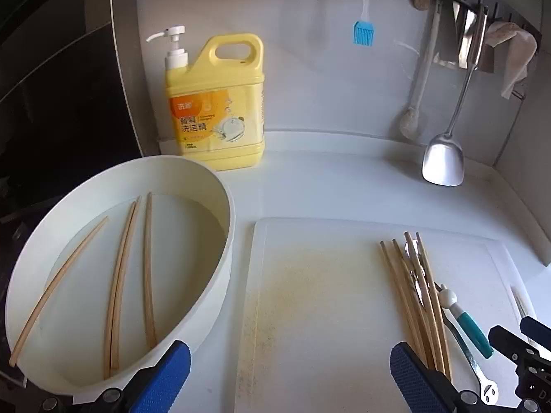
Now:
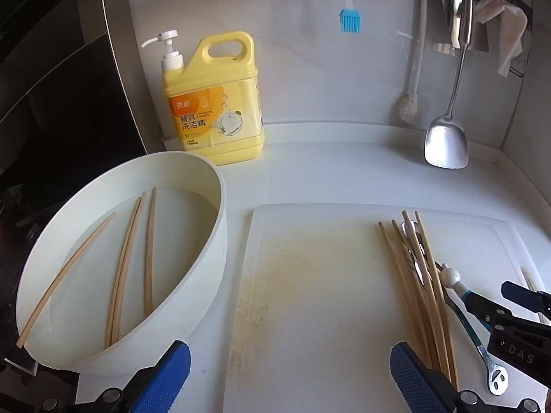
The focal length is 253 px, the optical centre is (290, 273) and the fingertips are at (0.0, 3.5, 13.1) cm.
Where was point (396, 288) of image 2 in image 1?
[398, 309]
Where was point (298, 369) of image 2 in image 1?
[306, 388]
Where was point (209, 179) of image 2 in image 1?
[210, 187]
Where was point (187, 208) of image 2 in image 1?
[185, 216]
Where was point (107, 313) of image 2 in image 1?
[104, 328]
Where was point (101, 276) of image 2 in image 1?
[95, 287]
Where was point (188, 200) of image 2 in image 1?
[186, 207]
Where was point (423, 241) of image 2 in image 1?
[424, 262]
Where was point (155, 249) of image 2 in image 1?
[154, 259]
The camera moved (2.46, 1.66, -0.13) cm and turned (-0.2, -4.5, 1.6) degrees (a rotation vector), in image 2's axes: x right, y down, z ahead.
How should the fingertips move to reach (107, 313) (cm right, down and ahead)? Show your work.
Same point in image 1: (104, 328)
Lens distortion: noticeable, but triangulation still works here
Without the rotation = (104, 328) rotated by (0.2, 4.5, -1.6) degrees = (135, 329)
Shift in x = 135 - 107 = 28 px
Pixels from centre = 135 - 290 = -155 px
Depth = (focal length * move right - pixels from centre * move ahead) / shift = (253 * 2.46 - (-155) * (-0.13)) / 28 = (622.38 - 20.15) / 28 = 602.23 / 28 = 21.5 cm
Right of the camera ~ -19.5 cm
Down from the camera ~ 4.2 cm
Offset = (right, down, depth) - fingertips = (-19.5, 4.2, 21.5) - (0.0, 3.5, 13.1) = (-19.5, 0.7, 8.4) cm
Between the fingers? no
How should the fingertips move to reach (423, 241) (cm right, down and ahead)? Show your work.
Same point in image 1: (424, 262)
Lens distortion: noticeable, but triangulation still works here
Without the rotation = (424, 262) rotated by (0.2, 4.5, -1.6) degrees = (450, 256)
Shift in x = 450 - 423 = 27 px
Pixels from centre = 450 - 290 = 160 px
Depth = (focal length * move right - pixels from centre * move ahead) / shift = (253 * 2.46 - 160 * (-0.13)) / 27 = (622.38 - (-20.8)) / 27 = 643.18 / 27 = 23.8 cm
Right of the camera ~ 13.9 cm
Down from the camera ~ -3.3 cm
Offset = (right, down, depth) - fingertips = (13.9, -3.3, 23.8) - (0.0, 3.5, 13.1) = (13.9, -6.8, 10.7) cm
Between the fingers? no
